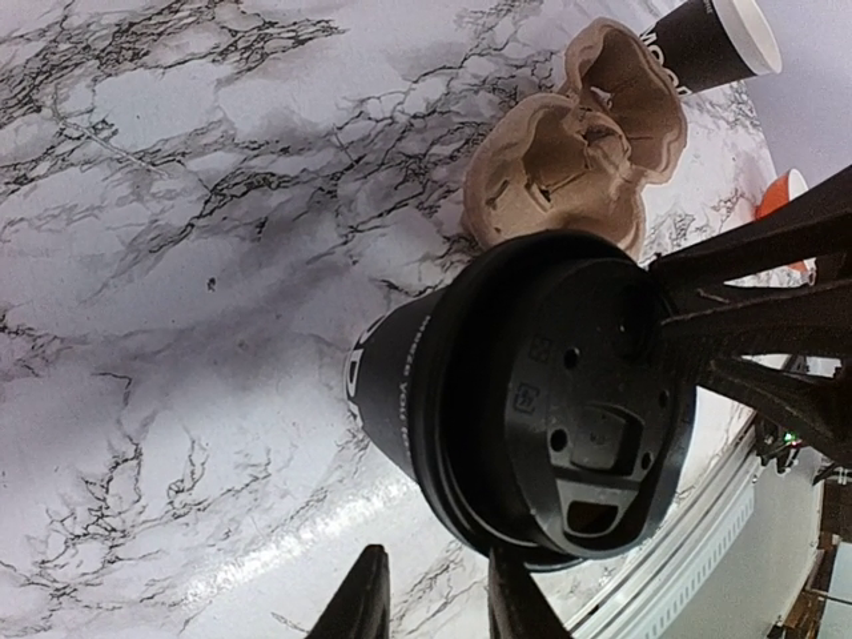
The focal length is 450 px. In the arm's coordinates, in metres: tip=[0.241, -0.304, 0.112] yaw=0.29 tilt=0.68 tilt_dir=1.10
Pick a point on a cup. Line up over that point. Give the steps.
Cup: at (515, 389)
Where the gripper would land: (322, 461)
Error right in the picture ≈ 0.006 m
Error up in the picture ≈ 0.041 m
Picture right, in the arm's axes = (cos(yaw), sin(yaw)) = (cos(0.29), sin(0.29)) = (0.958, 0.286)
Picture up, in the arm's axes = (-sin(yaw), cos(yaw)) = (-0.286, 0.958)
Move = error right * picture right + error up * picture up = 0.006 * (0.958, 0.286) + 0.041 * (-0.286, 0.958) = (-0.006, 0.041) m
Target = tip + move = (0.241, -0.304) + (-0.006, 0.041) = (0.235, -0.263) m
Distance to move = sqrt((-0.006)^2 + 0.041^2) = 0.041 m
Lined up before moving (within 0.02 m)? 0.041 >= 0.02, so no
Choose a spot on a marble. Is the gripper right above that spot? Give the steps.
Marble: at (232, 173)
Where the gripper would land: (322, 461)
Error right in the picture ≈ -0.041 m
Error up in the picture ≈ 0.123 m
Picture right, in the arm's axes = (cos(yaw), sin(yaw)) = (cos(0.29), sin(0.29)) = (0.958, 0.286)
Picture up, in the arm's axes = (-sin(yaw), cos(yaw)) = (-0.286, 0.958)
Move = error right * picture right + error up * picture up = -0.041 * (0.958, 0.286) + 0.123 * (-0.286, 0.958) = (-0.074, 0.106) m
Target = tip + move = (0.241, -0.304) + (-0.074, 0.106) = (0.167, -0.198) m
Distance to move = sqrt((-0.074)^2 + 0.106^2) = 0.129 m
Lined up (within 0.02 m)? 0.129 >= 0.02, so no
